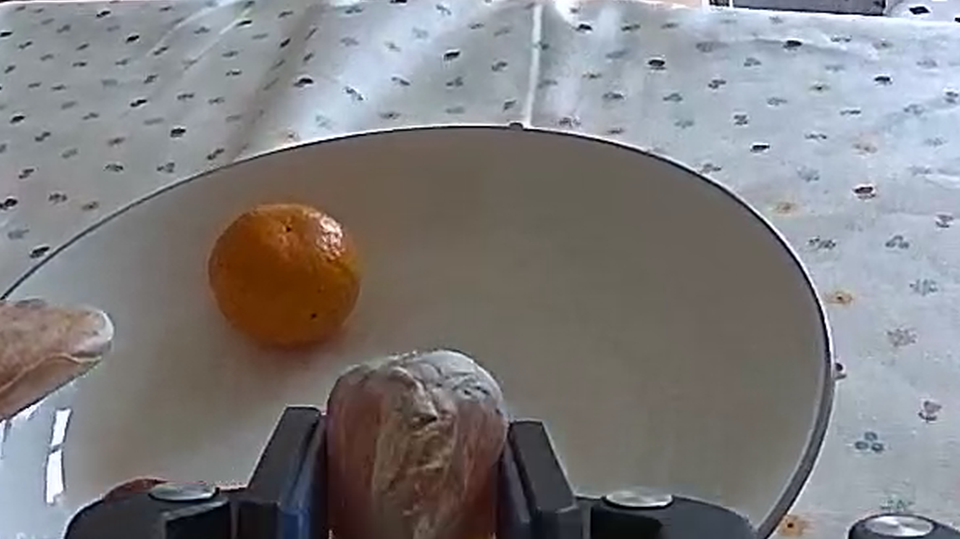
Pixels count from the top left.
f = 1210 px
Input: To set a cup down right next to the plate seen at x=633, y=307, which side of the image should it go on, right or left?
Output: right
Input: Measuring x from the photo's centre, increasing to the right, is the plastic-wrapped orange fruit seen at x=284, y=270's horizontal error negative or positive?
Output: negative
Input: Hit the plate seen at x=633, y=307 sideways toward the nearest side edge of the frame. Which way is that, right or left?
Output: right
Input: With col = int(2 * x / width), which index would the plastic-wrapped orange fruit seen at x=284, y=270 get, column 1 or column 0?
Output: column 0
